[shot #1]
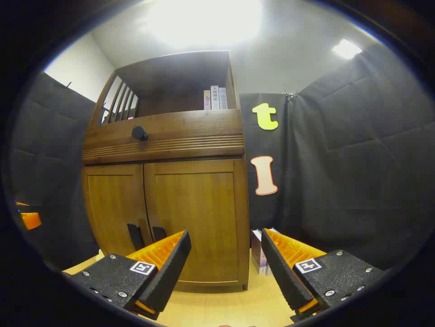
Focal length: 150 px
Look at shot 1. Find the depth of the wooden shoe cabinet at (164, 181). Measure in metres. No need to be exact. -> approximately 0.35 m
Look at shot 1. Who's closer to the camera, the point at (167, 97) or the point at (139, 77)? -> the point at (139, 77)
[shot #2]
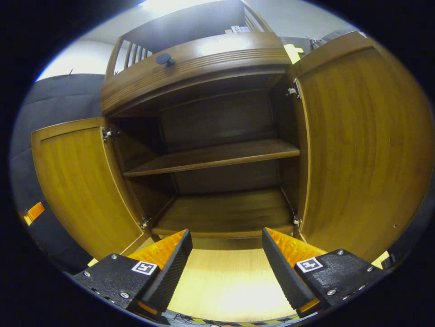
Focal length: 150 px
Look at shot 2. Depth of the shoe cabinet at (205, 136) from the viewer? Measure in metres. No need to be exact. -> approximately 0.64 m
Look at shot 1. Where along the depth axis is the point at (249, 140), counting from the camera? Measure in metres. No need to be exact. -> approximately 1.10 m
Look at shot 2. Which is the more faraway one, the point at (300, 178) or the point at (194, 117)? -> the point at (194, 117)
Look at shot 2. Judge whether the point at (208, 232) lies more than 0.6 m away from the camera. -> no
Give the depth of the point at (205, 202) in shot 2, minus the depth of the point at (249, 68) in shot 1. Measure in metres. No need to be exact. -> -0.51 m
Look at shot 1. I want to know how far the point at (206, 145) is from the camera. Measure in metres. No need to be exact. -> approximately 0.35 m
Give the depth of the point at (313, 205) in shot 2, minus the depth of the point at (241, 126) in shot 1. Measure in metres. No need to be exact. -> -0.09 m
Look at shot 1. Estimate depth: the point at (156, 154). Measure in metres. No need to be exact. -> approximately 0.35 m
